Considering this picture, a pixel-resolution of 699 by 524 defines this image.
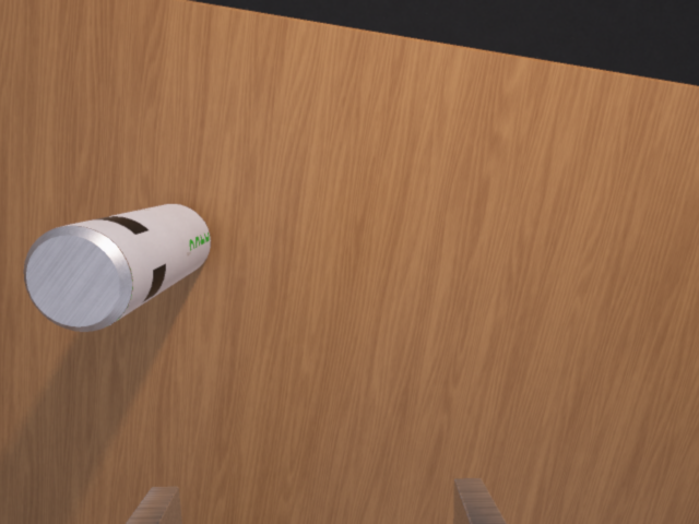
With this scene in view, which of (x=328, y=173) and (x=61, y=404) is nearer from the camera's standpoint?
(x=328, y=173)

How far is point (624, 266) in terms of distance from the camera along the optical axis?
1.177ft

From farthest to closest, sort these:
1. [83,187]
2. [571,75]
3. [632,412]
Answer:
[632,412] → [83,187] → [571,75]

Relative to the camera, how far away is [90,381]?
1.269ft

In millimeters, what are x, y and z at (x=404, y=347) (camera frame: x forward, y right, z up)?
(375, 43, -66)

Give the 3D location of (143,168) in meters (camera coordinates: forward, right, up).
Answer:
(0.352, -0.150, 0.068)

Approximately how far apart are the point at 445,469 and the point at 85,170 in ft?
1.188

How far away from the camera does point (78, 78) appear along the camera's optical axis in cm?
34.1

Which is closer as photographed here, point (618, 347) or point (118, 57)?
point (118, 57)

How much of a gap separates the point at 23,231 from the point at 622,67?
122.8cm

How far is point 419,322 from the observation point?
1.217 feet

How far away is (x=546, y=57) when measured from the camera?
3.655 feet

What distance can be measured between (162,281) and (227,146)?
0.395ft

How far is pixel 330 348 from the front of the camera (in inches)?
14.83

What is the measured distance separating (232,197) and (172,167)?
0.048 metres

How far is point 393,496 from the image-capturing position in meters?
0.401

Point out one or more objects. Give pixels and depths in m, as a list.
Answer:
- can [113, 264]: 0.229 m

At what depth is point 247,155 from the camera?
0.349 metres
